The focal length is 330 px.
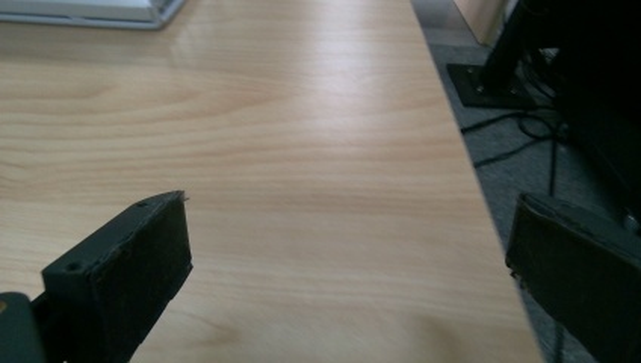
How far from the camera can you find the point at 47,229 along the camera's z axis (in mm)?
144

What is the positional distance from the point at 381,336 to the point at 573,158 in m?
1.265

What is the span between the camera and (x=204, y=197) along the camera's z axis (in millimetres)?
162

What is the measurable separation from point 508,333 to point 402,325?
41mm

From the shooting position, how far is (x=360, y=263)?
14.4 cm

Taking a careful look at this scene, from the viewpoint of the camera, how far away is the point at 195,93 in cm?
20.6

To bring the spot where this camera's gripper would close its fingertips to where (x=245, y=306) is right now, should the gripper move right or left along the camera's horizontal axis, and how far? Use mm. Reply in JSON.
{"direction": "left", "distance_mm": 38}

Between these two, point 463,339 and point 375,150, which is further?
point 375,150

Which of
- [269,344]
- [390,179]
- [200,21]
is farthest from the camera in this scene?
[200,21]

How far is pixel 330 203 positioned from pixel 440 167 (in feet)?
0.211

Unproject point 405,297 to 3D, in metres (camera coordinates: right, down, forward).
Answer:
(0.035, 0.046, 0.132)

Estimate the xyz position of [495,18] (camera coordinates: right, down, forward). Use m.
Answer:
(0.811, -0.753, 1.499)

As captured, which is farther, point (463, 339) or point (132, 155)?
point (132, 155)

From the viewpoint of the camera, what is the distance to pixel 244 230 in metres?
0.152

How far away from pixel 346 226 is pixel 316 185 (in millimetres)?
27

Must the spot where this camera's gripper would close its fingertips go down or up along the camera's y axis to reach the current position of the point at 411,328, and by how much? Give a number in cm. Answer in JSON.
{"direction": "down", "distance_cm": 4.8}

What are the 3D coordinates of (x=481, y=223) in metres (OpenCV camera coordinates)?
(0.077, 0.019, 0.155)

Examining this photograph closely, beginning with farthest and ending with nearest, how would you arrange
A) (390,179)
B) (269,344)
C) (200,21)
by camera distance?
(200,21) > (390,179) > (269,344)

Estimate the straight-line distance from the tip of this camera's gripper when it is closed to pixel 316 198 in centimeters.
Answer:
5.1

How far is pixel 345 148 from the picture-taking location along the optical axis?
182 mm

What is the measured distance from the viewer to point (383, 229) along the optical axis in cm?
15.3

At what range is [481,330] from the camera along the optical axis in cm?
12.5

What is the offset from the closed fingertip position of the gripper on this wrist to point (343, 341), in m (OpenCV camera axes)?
(0.000, 0.052, 0.012)

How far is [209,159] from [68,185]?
0.067 m

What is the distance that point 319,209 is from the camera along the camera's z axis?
0.159 meters

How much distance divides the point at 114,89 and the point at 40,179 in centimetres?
7.3

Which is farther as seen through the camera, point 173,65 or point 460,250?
point 173,65
